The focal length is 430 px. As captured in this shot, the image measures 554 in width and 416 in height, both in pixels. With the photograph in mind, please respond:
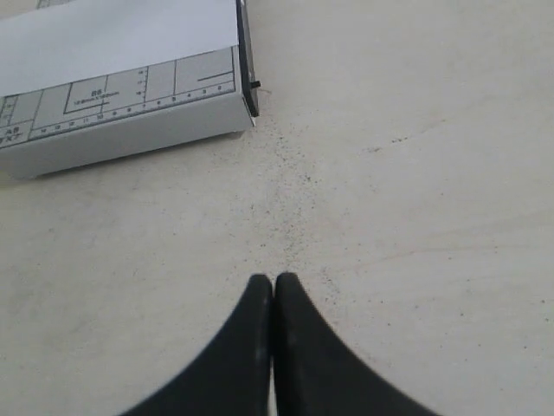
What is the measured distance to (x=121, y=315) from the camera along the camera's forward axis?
238 millimetres

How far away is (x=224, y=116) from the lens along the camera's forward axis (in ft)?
0.894

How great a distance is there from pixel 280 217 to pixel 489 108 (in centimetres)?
13.9

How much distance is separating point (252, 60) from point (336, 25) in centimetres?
7.3

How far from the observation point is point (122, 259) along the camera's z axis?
0.845ft

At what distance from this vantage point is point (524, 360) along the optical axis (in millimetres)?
181

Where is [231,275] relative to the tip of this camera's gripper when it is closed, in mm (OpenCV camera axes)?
(-24, 15, 115)

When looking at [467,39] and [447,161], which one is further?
[467,39]

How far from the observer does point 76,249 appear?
0.886 feet

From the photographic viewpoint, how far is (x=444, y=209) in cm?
22.7

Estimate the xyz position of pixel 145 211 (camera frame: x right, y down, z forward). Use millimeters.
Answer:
(-83, 14, 273)

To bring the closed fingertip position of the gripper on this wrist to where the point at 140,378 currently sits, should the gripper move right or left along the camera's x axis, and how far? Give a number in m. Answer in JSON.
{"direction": "left", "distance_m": 0.067}

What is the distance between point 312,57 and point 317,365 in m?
0.274

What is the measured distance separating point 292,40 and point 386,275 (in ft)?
0.659

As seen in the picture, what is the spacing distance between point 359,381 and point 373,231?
0.166m

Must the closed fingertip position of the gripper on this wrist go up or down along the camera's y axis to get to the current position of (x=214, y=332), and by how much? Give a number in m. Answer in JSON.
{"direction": "down", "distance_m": 0.041}

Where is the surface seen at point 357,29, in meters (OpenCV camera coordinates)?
(0.061, -0.120, 0.320)

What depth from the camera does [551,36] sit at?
0.272m

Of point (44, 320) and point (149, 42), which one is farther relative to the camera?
point (149, 42)

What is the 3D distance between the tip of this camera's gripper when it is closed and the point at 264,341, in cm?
3.8

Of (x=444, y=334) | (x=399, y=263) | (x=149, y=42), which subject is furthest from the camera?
(x=149, y=42)

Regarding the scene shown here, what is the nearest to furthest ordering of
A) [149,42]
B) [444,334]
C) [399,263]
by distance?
[444,334], [399,263], [149,42]

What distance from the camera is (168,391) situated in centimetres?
6.5

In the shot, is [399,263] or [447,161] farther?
[447,161]

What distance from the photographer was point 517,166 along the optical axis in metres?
0.230

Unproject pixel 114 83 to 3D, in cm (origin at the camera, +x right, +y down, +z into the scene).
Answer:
(-10.9, -7.2, 29.0)

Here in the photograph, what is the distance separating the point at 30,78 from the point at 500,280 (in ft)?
1.086
